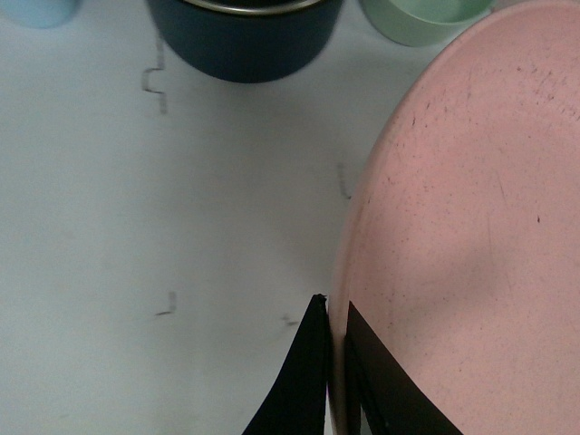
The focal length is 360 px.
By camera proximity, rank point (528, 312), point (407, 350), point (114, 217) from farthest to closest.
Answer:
point (114, 217), point (528, 312), point (407, 350)

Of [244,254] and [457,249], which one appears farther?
[244,254]

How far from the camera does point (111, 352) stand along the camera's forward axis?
0.251 m

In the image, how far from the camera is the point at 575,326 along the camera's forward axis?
0.517ft

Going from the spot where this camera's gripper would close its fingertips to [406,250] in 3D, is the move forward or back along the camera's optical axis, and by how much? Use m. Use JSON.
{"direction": "forward", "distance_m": 0.026}

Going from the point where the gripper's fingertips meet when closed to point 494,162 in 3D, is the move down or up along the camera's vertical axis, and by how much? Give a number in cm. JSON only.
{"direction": "up", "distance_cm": 4.6}

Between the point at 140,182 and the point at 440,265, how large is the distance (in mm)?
225

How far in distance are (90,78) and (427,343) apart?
11.93 inches

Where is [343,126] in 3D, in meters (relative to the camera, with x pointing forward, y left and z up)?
(0.306, -0.046, 0.081)

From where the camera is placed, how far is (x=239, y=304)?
268mm

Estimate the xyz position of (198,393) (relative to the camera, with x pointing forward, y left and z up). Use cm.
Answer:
(25.3, 6.5, -12.0)

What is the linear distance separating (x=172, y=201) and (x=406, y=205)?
0.196 metres

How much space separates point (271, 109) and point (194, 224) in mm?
114

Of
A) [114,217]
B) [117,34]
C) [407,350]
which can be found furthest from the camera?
[117,34]

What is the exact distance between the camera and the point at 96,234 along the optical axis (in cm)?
26.3

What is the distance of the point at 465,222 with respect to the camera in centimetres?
14.0

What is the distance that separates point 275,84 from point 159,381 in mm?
247

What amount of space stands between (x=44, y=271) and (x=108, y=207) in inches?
2.43

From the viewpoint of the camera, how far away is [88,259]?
10.22 inches

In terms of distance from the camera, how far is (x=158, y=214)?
0.891 ft

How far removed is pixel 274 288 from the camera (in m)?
0.273

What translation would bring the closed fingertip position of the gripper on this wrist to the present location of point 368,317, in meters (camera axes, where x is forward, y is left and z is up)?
(0.018, -0.017, -0.010)

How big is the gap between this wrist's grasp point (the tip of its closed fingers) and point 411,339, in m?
0.047

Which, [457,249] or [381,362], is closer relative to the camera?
[381,362]

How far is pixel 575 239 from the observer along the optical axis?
16.3 centimetres

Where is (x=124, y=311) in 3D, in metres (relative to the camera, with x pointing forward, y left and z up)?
(0.256, 0.118, -0.063)

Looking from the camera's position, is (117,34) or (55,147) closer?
(55,147)
